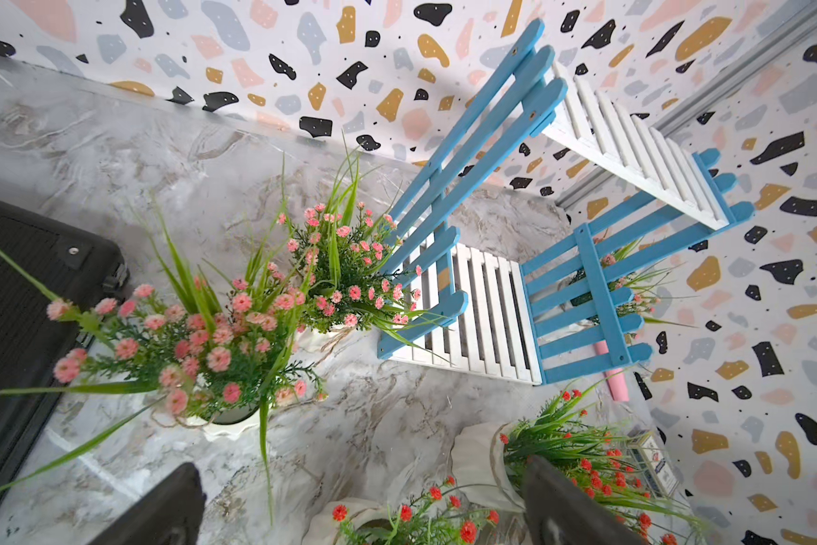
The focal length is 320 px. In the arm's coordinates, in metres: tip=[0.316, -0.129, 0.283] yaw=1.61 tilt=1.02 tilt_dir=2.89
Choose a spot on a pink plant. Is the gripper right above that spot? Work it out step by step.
Pink plant: pixel (199, 343)
Going straight down, the gripper lands at: (246, 474)
Error right in the image ≈ -0.057 m
Error up in the image ≈ 0.060 m
Image right, in the arm's axes = (cos(yaw), sin(yaw)) = (cos(1.61), sin(1.61)) = (-0.039, 0.999)
Image up, in the arm's axes = (-sin(yaw), cos(yaw)) = (-0.999, -0.039)
Move = error right × image right + error up × image up = -0.057 × (-0.039, 0.999) + 0.060 × (-0.999, -0.039) = (-0.058, -0.059) m
Target = tip + move = (0.316, -0.129) + (-0.058, -0.059) = (0.258, -0.188) m
Distance to move = √((-0.058)² + (-0.059)²) = 0.083 m
Lined up (within 0.02 m)? 0.083 ≥ 0.02, so no
